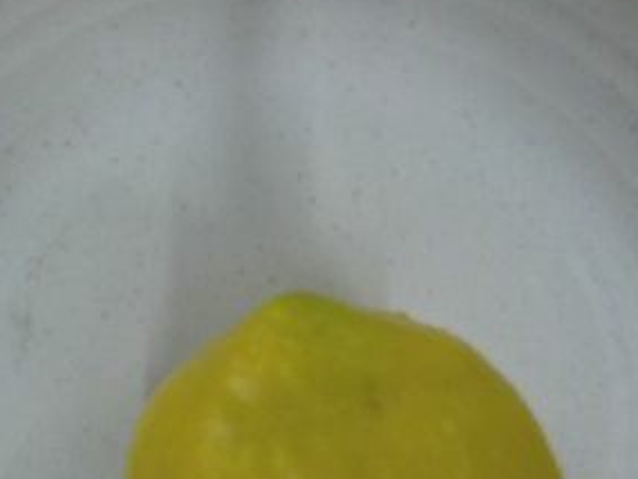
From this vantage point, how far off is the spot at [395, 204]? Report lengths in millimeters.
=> Approximately 176 mm
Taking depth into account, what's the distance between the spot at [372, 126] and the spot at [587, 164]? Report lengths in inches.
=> Approximately 1.4 in
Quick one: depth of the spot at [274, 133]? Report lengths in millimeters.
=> Approximately 170 mm
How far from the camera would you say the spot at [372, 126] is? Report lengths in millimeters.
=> Approximately 172 mm
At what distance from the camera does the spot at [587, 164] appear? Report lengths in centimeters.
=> Approximately 17.8 cm
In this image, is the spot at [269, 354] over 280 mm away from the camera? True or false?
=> False
